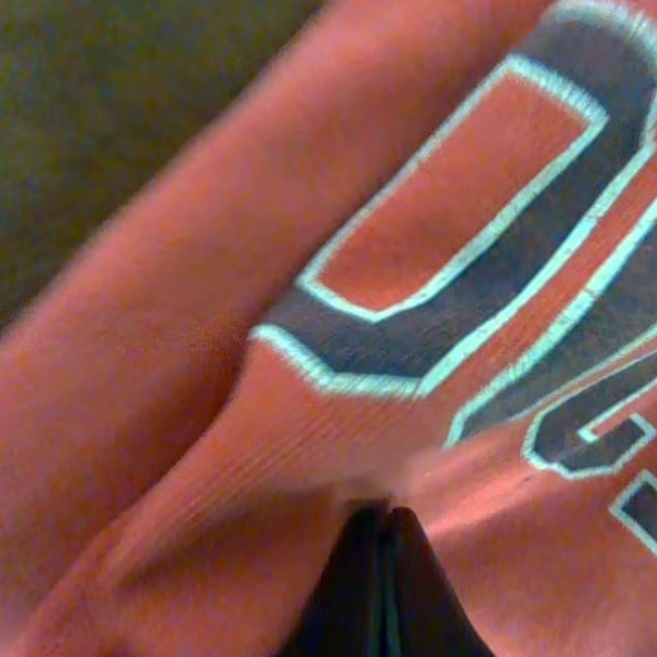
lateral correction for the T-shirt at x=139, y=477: left
